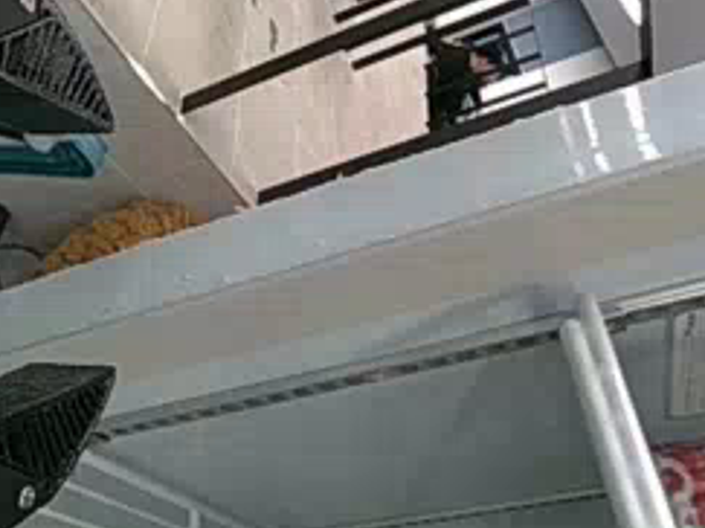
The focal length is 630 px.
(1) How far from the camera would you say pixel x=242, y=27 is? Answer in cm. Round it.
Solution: ~157 cm
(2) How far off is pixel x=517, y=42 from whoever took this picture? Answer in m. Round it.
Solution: ~4.75 m
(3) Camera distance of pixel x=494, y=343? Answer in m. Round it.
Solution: ~0.29 m
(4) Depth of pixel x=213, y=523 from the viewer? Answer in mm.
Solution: ~480 mm
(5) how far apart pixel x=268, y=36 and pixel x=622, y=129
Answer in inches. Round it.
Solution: ~66 in
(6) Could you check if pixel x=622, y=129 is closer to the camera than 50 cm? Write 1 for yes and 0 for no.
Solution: 1
